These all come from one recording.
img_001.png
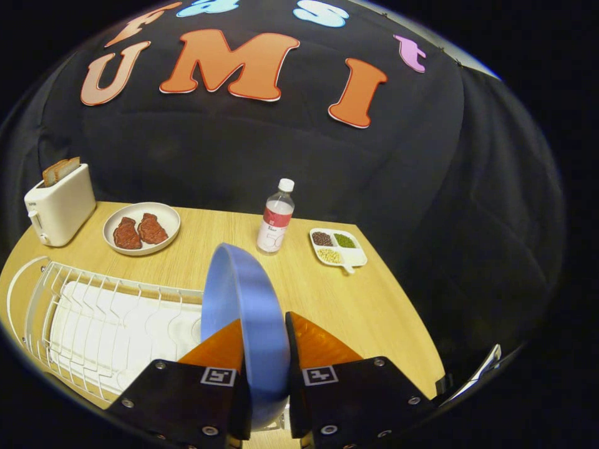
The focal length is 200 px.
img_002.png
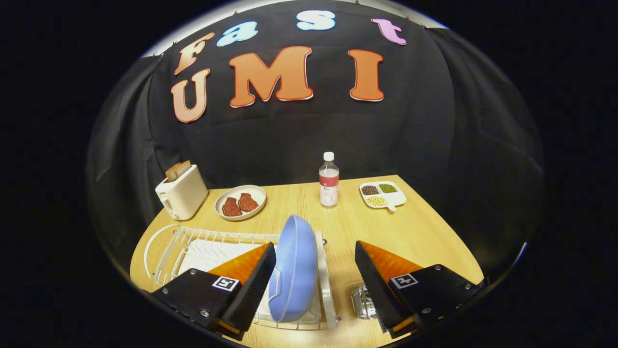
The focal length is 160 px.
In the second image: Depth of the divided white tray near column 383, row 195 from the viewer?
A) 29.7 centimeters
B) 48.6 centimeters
B) 48.6 centimeters
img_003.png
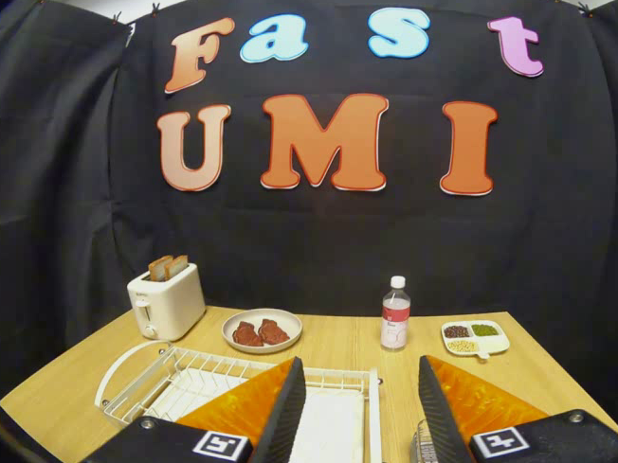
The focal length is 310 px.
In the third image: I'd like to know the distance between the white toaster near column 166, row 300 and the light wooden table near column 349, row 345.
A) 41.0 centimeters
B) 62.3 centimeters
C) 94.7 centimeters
A) 41.0 centimeters
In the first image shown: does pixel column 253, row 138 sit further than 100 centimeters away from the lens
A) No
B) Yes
A) No
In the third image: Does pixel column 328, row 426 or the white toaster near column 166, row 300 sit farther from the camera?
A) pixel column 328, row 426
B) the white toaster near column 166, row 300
B) the white toaster near column 166, row 300
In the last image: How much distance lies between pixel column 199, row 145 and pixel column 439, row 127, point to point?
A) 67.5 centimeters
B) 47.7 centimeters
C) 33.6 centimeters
A) 67.5 centimeters
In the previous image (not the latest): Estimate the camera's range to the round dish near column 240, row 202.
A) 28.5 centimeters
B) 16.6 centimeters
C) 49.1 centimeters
C) 49.1 centimeters
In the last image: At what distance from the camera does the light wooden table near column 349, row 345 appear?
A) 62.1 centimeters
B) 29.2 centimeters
A) 62.1 centimeters
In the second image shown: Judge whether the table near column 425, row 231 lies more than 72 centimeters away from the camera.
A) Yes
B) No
B) No
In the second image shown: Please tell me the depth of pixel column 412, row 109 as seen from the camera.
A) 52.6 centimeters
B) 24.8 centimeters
A) 52.6 centimeters
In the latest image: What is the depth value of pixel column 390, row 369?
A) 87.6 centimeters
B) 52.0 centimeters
B) 52.0 centimeters
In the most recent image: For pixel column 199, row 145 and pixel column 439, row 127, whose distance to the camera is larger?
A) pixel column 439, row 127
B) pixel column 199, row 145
B) pixel column 199, row 145
